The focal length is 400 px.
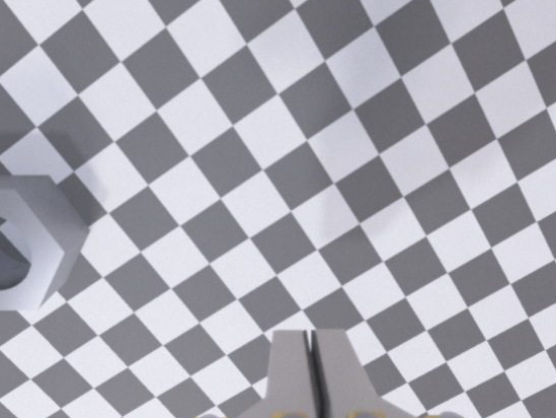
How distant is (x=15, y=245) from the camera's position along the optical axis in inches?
5.31

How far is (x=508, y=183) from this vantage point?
0.458 ft

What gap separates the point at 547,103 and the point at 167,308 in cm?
14.5

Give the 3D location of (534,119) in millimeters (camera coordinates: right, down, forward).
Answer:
(82, -29, 134)

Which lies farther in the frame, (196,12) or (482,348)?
(482,348)

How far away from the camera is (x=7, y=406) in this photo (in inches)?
6.02

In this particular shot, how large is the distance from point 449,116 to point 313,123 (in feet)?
0.143

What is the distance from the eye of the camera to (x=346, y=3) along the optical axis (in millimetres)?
121

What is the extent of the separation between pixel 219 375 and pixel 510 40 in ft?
0.500

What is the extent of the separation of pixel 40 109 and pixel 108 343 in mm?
86

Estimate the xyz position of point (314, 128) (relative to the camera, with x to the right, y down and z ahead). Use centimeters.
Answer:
(1.2, -2.6, 13.0)

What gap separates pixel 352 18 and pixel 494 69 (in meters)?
0.047

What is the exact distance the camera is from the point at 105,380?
0.152 metres

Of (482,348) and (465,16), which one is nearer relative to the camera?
(465,16)

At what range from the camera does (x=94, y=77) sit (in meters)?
0.122

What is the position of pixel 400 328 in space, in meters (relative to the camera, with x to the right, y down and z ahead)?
(0.046, 0.045, 0.153)

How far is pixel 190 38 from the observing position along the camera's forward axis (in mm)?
121

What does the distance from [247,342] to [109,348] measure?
0.053m

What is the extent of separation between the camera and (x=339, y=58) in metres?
0.125

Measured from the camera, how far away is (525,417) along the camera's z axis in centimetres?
16.9
